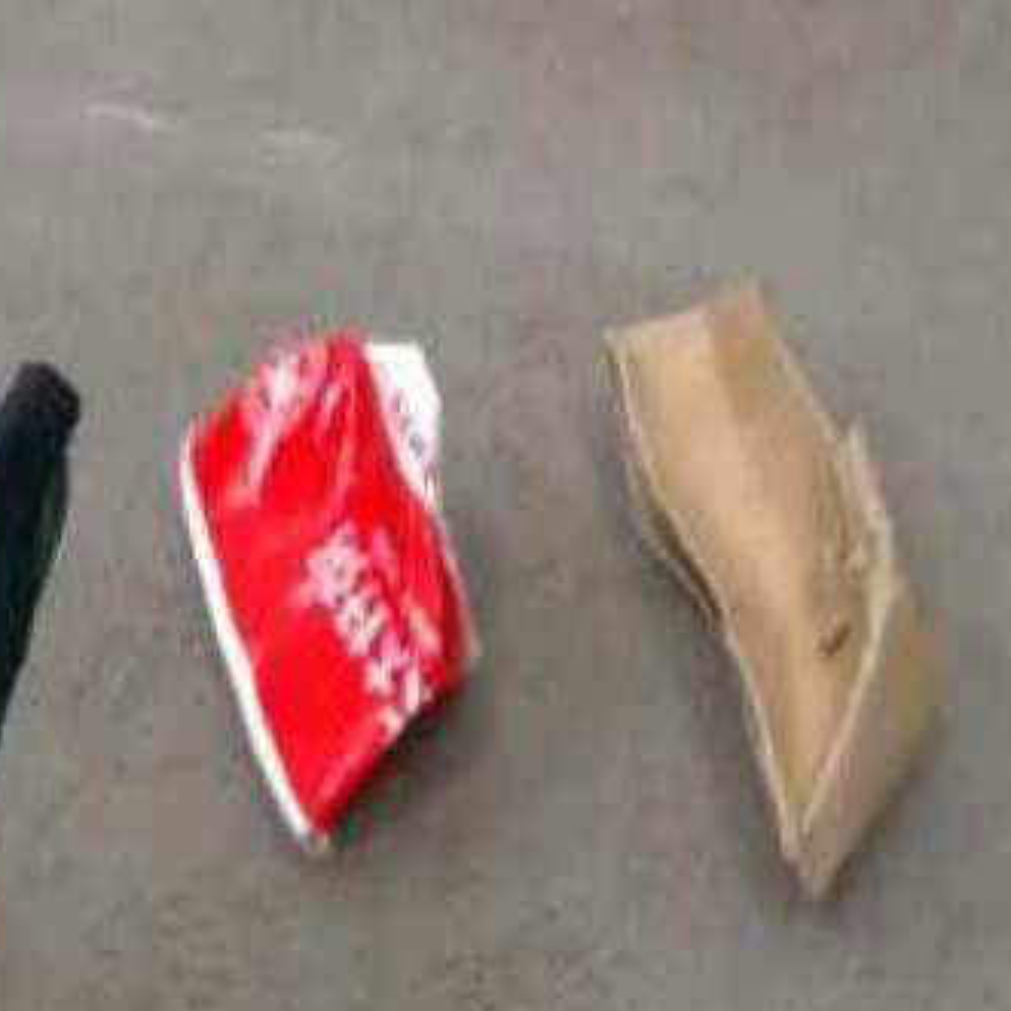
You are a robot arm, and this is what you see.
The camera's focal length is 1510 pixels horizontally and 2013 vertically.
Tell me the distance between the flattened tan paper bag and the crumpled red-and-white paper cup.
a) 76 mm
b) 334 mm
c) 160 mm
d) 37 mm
c
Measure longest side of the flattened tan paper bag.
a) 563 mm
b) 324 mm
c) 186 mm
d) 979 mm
c
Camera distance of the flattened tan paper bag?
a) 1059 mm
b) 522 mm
b
